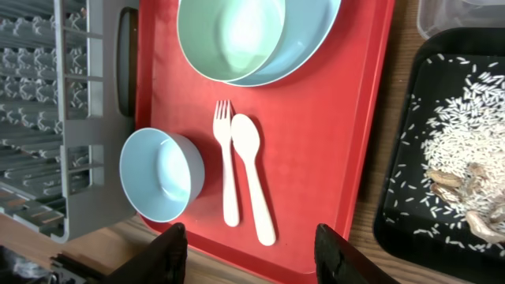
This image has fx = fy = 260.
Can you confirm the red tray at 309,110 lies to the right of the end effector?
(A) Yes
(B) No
A

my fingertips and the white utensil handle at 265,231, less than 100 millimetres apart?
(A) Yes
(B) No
B

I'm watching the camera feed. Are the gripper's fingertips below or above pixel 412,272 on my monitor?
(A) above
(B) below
A

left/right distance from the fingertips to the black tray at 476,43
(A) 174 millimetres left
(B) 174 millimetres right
B

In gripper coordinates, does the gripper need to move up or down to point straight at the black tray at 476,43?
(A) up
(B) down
A

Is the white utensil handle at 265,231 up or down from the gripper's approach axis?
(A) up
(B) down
B

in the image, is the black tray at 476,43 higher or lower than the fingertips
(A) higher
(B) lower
A

